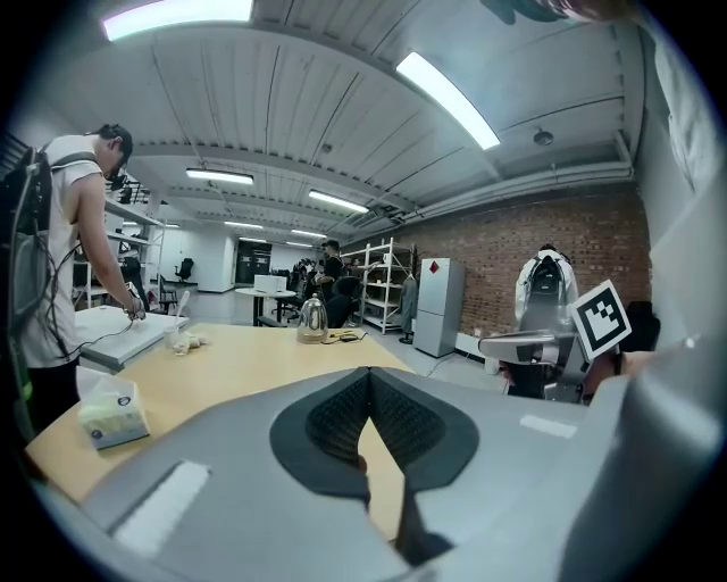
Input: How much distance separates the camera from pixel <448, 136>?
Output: The depth is 155.0 cm.
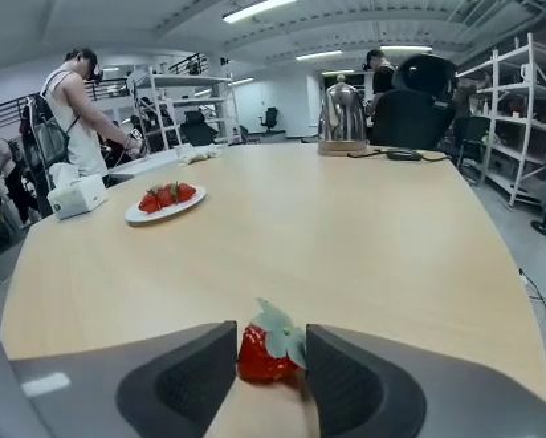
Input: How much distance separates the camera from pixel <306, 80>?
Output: The depth is 495.9 cm.
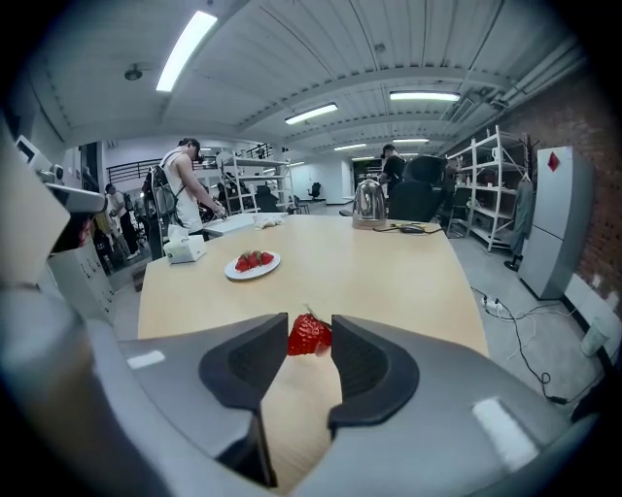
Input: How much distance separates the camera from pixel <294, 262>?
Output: The depth is 39.0 cm.
